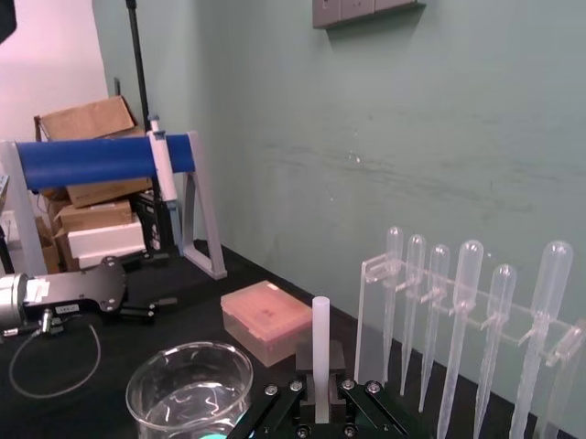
Give me the range from the camera to pixel <370, 366>. (in centimetres)
=> 35.5 centimeters
Camera-to-pixel <256, 179> range in centimetres?
=> 118.2 centimeters
hey which is further back, pixel <386, 156> or pixel <88, 336>
=> pixel <386, 156>
Could you check which is nearer to the camera, pixel <464, 305> or pixel <486, 266>?
=> pixel <464, 305>
